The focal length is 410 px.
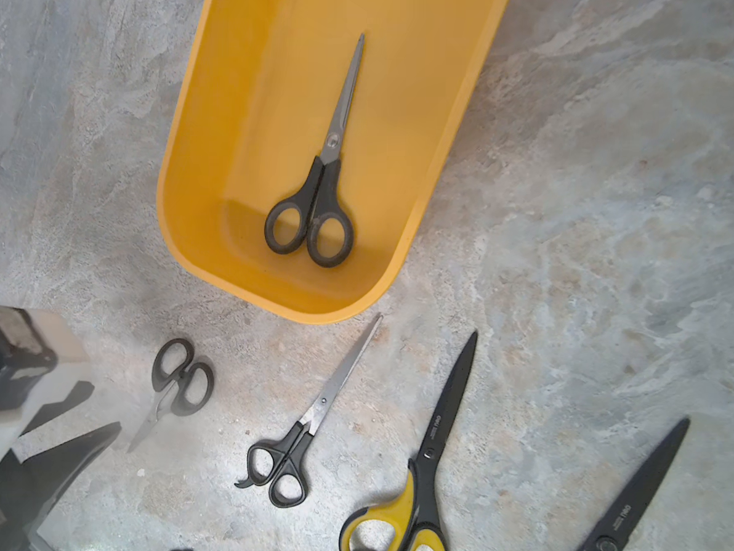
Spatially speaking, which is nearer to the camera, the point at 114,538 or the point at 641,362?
the point at 641,362

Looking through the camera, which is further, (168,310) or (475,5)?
(168,310)

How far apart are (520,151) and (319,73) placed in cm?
14.3

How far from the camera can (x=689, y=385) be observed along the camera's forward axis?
0.850ft

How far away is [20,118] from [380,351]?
43.9 centimetres

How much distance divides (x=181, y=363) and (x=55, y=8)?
1.178ft

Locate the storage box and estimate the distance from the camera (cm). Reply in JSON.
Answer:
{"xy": [402, 98], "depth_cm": 30.0}

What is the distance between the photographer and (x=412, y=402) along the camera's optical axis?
11.23 inches

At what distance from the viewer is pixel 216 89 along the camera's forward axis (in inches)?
11.10

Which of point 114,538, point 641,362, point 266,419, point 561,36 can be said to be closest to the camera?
point 641,362

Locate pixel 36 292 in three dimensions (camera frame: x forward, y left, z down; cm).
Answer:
(36.9, 34.5, 1.3)

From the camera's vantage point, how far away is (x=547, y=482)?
26.6 centimetres

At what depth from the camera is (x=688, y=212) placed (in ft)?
0.87

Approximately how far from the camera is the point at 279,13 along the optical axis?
0.32 m

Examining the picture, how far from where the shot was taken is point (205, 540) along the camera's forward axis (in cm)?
30.8

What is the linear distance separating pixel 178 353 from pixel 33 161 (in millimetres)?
261

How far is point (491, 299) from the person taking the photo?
281mm

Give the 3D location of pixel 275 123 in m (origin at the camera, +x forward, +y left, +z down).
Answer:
(0.318, 0.072, -0.105)
